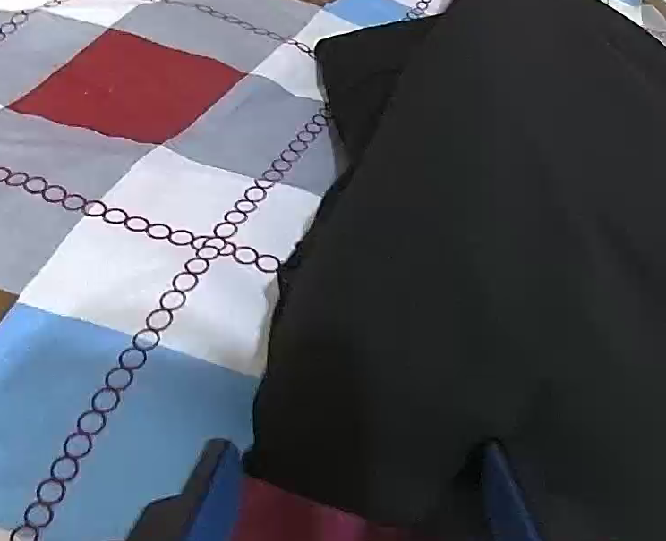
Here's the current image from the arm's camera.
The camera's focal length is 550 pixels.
Prompt: Depth of pixel column 379, row 393 from the viewer? Reply in plain English.
Response: Depth: 13.3 centimeters.

Prompt: what depth is pixel column 220, row 280 at
Reply in plain English.
Response: It's roughly 17.8 centimeters from the lens.

Prompt: What is the distance between the camera and the checkered bedspread at column 8, row 191? Reply in plain English.
Response: 16.9 centimeters.

Prompt: How far would I have to move to get from pixel column 329, row 151 to the checkered bedspread at column 8, row 191 in a straight line? Reply in plain English.
Response: Around 13.1 centimeters.

Prompt: distance camera pixel column 132, row 353
Reply in plain English.
Response: Roughly 15.3 centimeters.

